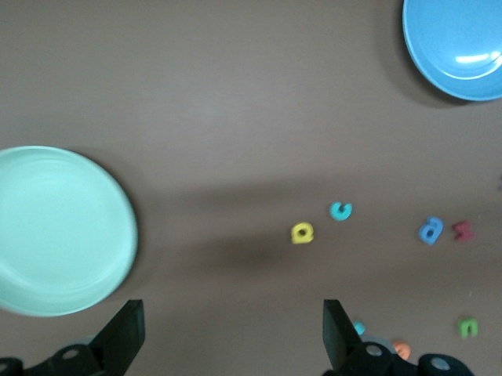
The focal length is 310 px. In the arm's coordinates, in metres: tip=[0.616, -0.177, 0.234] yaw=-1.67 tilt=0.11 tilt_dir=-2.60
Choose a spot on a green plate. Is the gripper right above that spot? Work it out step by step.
Green plate: at (56, 232)
Going straight down, the gripper lands at: (233, 207)
Error right in the picture ≈ -0.224 m
Error up in the picture ≈ -0.022 m
Picture right, in the arm's axes = (cos(yaw), sin(yaw)) = (cos(-1.67), sin(-1.67)) = (-0.099, -0.995)
Picture up, in the arm's axes = (-sin(yaw), cos(yaw)) = (0.995, -0.099)
Move = error right × picture right + error up × picture up = -0.224 × (-0.099, -0.995) + (-0.022) × (0.995, -0.099) = (0.000, 0.225) m
Goal = tip + move = (0.616, -0.177) + (0.000, 0.225) = (0.616, 0.048) m
Distance to move = √(0.000² + 0.225²) = 0.225 m
Lined up (within 0.02 m)? 0.225 ≥ 0.02, so no
